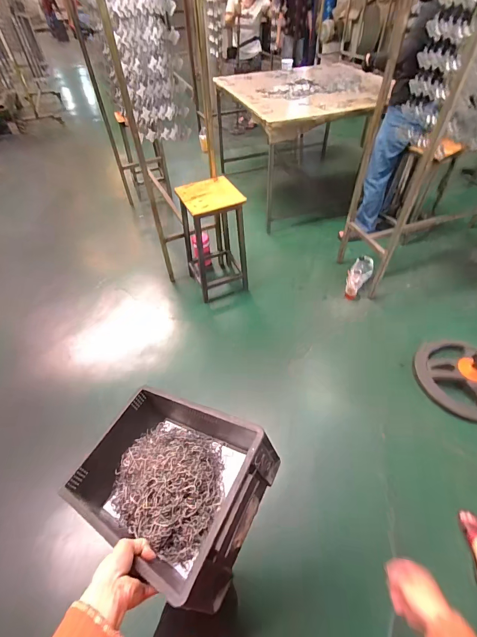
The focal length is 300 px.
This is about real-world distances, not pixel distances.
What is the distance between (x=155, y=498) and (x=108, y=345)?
1445 millimetres

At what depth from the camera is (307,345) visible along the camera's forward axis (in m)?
1.816

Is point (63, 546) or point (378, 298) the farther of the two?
point (378, 298)

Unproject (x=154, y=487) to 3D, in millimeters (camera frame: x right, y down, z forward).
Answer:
(-149, 300, 542)

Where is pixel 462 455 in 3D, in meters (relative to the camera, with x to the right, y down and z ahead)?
(1.037, 0.631, 1.410)

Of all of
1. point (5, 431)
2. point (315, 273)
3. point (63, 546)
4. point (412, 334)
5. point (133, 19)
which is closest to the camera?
point (63, 546)

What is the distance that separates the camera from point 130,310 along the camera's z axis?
1.996m

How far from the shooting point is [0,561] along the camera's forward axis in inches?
48.68

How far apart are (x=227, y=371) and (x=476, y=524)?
4.035ft

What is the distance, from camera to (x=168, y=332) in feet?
6.188

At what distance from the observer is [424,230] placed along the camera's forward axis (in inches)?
86.70

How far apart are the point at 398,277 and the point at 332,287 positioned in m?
0.456

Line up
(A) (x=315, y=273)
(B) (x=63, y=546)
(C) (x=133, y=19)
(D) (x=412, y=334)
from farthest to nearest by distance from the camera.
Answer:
(A) (x=315, y=273)
(D) (x=412, y=334)
(C) (x=133, y=19)
(B) (x=63, y=546)

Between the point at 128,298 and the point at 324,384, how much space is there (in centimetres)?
136.7

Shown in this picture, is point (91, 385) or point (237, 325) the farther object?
point (237, 325)

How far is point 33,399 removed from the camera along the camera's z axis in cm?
159.1

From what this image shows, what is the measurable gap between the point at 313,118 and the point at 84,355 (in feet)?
6.996

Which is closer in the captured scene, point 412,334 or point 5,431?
point 5,431

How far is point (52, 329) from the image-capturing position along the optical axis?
186.6 cm

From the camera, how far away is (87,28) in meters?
2.037

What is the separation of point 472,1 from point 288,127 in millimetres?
1078

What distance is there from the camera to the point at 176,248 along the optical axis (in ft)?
6.755

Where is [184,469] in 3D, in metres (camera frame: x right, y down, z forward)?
(-0.099, 0.279, 0.564)
